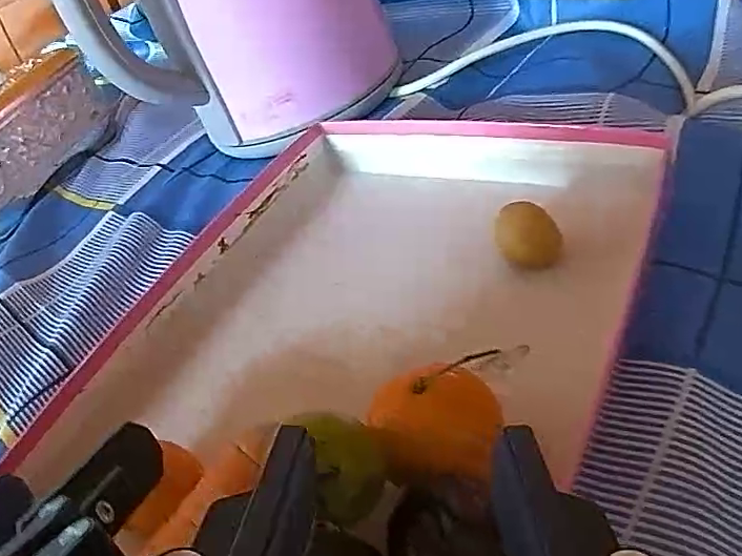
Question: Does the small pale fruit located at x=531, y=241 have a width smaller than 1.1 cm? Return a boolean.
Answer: false

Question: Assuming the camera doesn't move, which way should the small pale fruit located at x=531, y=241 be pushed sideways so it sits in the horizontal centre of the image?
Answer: left

